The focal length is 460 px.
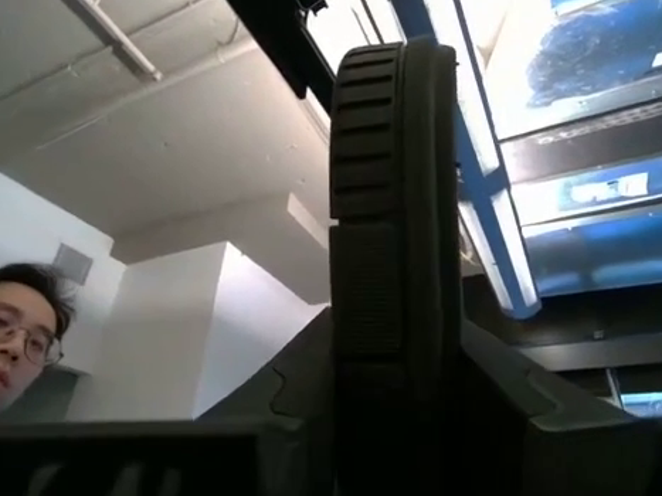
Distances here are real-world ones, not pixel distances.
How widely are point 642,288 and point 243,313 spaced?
10.083ft

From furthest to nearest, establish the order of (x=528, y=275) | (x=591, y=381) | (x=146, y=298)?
1. (x=146, y=298)
2. (x=591, y=381)
3. (x=528, y=275)

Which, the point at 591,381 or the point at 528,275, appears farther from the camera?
the point at 591,381

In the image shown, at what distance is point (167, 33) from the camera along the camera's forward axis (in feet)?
8.36

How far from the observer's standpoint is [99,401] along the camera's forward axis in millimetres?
3633

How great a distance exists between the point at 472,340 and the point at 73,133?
12.705 ft

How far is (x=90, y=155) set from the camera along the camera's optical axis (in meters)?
3.55

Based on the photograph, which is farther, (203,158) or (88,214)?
(88,214)

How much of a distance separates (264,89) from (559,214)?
190.2 cm

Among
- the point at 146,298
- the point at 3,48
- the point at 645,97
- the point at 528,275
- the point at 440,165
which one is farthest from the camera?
the point at 146,298

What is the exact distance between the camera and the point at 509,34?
1704mm

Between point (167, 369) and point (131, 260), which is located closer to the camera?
point (167, 369)

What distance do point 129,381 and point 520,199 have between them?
3096 millimetres

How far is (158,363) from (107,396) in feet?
1.79

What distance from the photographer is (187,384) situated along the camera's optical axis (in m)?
3.25

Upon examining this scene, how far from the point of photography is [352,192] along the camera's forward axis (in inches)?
3.35

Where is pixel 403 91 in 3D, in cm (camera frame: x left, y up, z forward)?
(-1.4, 3.0, 8.6)

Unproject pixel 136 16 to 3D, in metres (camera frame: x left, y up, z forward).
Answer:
(1.047, 1.251, 2.498)

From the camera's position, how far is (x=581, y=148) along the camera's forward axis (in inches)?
83.56

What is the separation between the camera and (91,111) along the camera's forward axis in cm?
313.4

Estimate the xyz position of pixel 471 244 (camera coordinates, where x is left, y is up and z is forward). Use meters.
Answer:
(-0.650, 0.016, 2.095)

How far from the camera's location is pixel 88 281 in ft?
13.60
